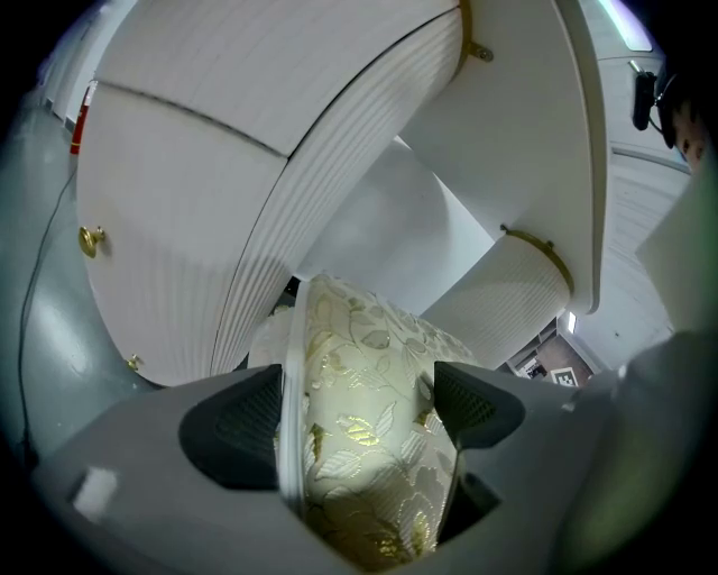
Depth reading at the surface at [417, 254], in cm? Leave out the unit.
68.5
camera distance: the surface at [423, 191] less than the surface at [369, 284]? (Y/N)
Y.
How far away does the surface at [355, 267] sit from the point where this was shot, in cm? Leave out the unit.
70.0
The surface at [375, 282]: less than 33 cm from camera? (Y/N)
N.
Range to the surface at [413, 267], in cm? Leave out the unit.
71.8
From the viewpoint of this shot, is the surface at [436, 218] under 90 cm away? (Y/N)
Y.
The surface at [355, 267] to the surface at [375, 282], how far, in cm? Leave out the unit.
11.5
